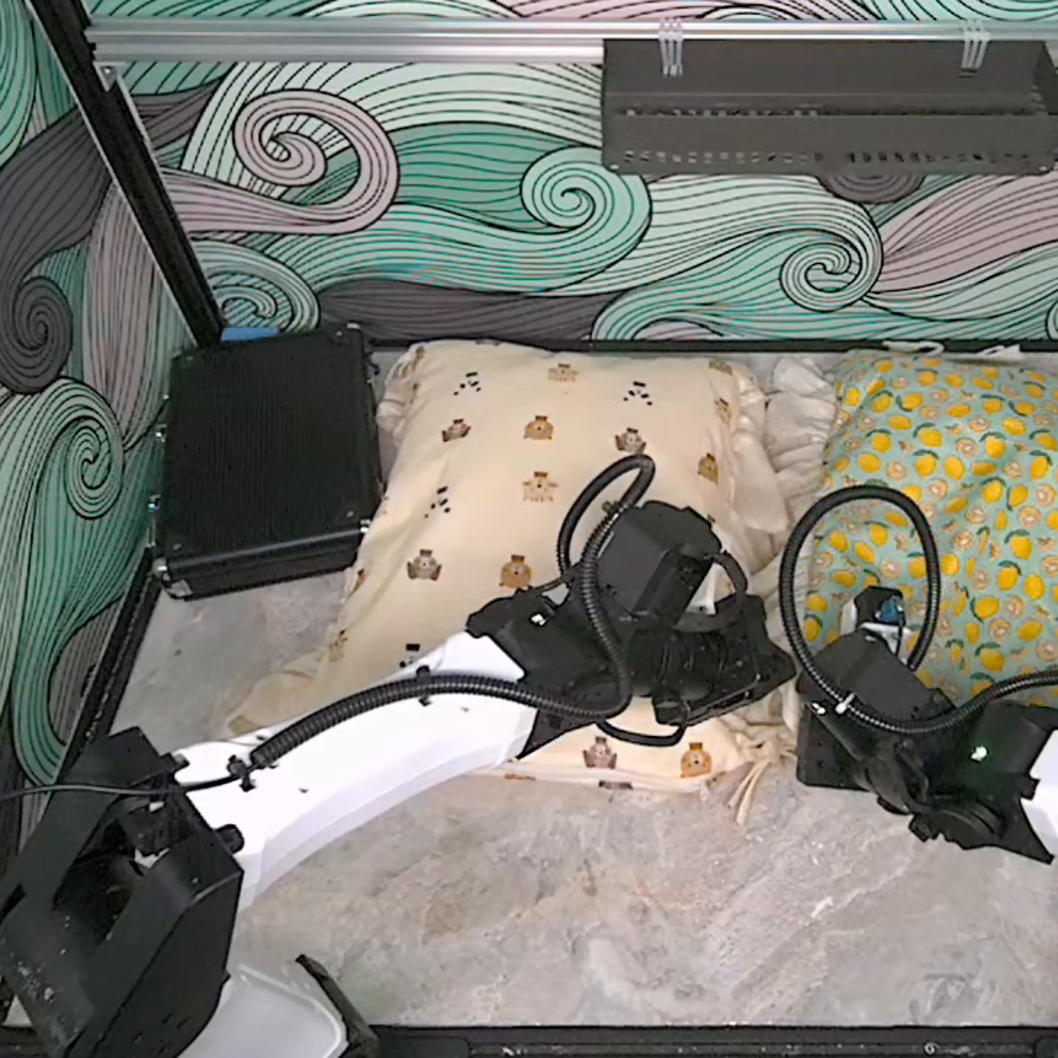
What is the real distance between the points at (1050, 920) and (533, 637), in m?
0.519
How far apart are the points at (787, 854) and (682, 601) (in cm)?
33.6
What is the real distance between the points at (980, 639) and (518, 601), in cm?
50.2
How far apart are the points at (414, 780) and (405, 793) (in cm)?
0.9
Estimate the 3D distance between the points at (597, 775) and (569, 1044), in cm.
19.4
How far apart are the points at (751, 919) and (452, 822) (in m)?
0.258
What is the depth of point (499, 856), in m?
0.864
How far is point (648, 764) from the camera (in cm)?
86.8
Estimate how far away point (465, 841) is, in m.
0.870
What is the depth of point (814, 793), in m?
0.896
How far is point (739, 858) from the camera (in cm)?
85.9
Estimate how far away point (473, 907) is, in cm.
83.7
